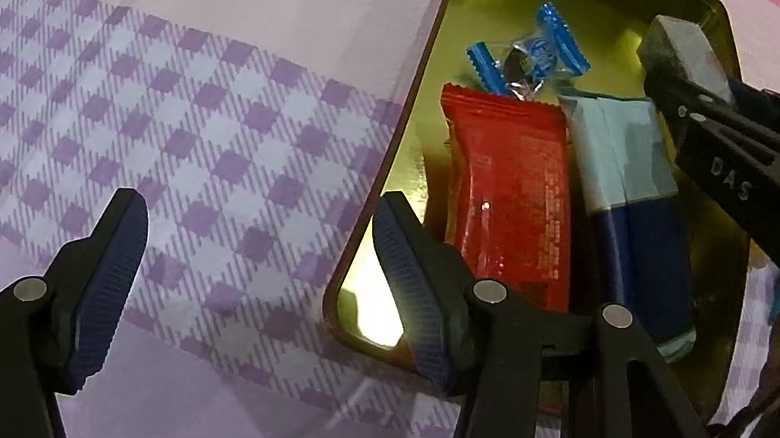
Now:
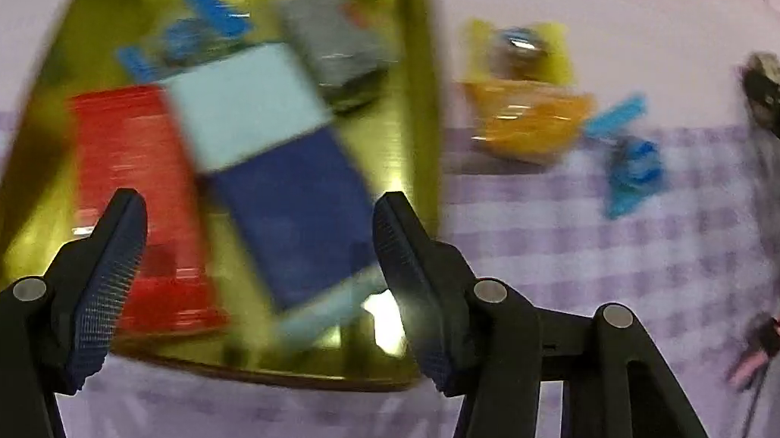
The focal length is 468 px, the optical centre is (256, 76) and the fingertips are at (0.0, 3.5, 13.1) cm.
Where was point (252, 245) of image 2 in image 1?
[628, 292]
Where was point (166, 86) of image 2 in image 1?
[571, 115]
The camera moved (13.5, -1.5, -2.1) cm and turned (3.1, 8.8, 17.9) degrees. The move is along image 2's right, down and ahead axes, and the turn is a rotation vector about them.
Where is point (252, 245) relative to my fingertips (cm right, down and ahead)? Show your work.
In image 1: (628, 292)
Lens distortion: too large to triangulate
Depth by eye ≈ 15.3 cm
Right of the camera ≈ -0.1 cm
Down from the camera ≈ 5.8 cm
From the fingertips = (right, down, depth) − fingertips = (-0.1, 5.8, 15.3) − (0.0, 3.5, 13.1) = (-0.1, 2.3, 2.2) cm
Would the fingertips close on that exact spot? no
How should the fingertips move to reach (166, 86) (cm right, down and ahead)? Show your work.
In image 1: (571, 115)
Lens distortion: too large to triangulate
Depth by eye ≈ 19.5 cm
Right of the camera = (x − centre x) × depth ÷ focal length = (166 − 256) × 19.5 ÷ 468 = -3.8 cm
Down from the camera = (y − centre y) × depth ÷ focal length = (86 − 76) × 19.5 ÷ 468 = 0.4 cm
From the fingertips = (right, down, depth) − fingertips = (-3.8, 0.4, 19.5) − (0.0, 3.5, 13.1) = (-3.8, -3.1, 6.4) cm
Would the fingertips close on that exact spot? no
